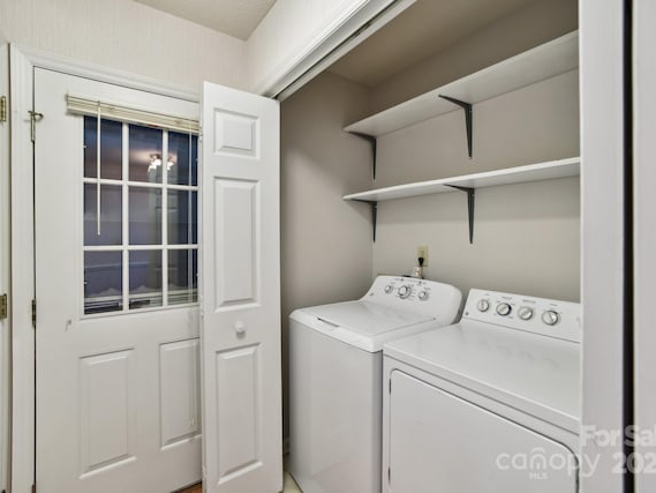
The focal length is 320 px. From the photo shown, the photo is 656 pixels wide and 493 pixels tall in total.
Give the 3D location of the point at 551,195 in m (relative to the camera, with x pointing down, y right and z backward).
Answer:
(-0.24, 1.05, -1.50)

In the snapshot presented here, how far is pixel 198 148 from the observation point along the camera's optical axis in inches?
66.4

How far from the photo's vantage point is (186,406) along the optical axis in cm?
176

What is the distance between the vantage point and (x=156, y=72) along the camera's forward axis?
64.6 inches

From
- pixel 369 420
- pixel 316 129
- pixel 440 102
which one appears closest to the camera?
pixel 369 420

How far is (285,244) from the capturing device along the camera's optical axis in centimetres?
204

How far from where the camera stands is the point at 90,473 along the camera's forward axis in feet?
5.04

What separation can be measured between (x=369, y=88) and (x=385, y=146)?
19.2 inches

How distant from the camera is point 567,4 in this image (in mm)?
1425

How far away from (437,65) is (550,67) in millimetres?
731

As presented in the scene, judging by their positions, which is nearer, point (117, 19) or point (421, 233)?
point (117, 19)

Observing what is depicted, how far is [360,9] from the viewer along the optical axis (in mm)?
1016

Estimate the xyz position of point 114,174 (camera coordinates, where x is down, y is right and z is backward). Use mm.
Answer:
(-349, -1042, -1582)

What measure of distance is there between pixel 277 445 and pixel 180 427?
1.74 feet

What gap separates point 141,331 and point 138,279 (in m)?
0.26

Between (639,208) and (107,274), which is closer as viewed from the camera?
(639,208)

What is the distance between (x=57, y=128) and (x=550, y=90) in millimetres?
2258

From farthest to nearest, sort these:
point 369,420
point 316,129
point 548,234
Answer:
point 316,129, point 548,234, point 369,420

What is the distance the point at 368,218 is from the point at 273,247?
948 mm

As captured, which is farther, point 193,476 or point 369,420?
point 193,476

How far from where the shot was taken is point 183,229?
1.77 meters

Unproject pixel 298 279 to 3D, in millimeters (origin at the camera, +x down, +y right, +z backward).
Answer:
(218, -194, -2094)

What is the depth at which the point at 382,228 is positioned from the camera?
2.37m
